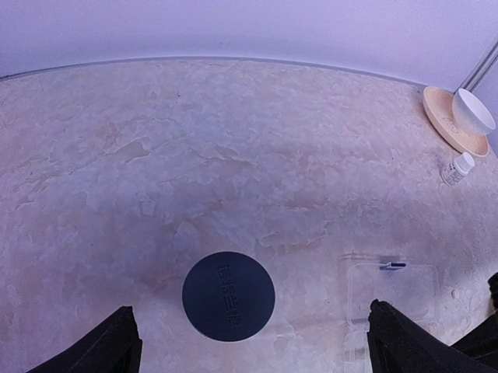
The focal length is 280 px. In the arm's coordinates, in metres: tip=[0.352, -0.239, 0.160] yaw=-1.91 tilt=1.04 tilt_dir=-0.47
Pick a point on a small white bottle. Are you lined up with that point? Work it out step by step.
Small white bottle: pixel (459, 167)
Where the gripper would land if lowered straight down: (235, 329)
Offset right in the picture: about 0.363 m
Offset up in the picture: about 0.202 m
Picture right, in the arm's axes = (cos(yaw), sin(yaw)) = (cos(-1.91), sin(-1.91)) = (-0.333, -0.943)
Picture up, in the arm's axes = (-sin(yaw), cos(yaw)) = (0.943, -0.333)
Move = offset right * picture right + offset up * picture up = 0.363 * (-0.333, -0.943) + 0.202 * (0.943, -0.333) = (0.070, -0.410) m
Target = tip + move = (0.352, -0.239) + (0.070, -0.410) = (0.422, -0.649) m
Length of the move = sqrt(0.070^2 + (-0.410)^2) = 0.416 m
Lined up (within 0.02 m)? 0.416 >= 0.02, so no
